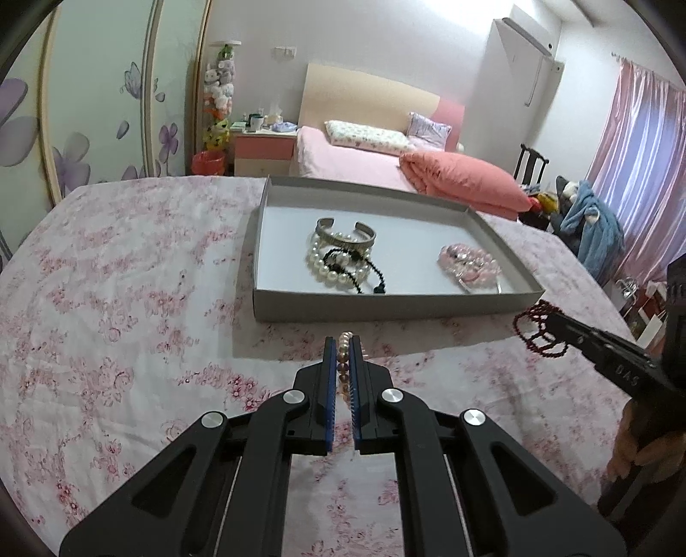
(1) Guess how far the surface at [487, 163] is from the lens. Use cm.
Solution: 131.4 cm
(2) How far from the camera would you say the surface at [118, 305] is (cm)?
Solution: 16.4 cm
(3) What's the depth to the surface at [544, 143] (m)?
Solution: 2.080 m
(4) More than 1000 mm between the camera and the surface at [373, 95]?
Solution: yes
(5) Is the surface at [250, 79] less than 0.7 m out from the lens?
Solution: no
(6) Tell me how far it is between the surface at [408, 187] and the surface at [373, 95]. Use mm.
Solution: 1099 mm
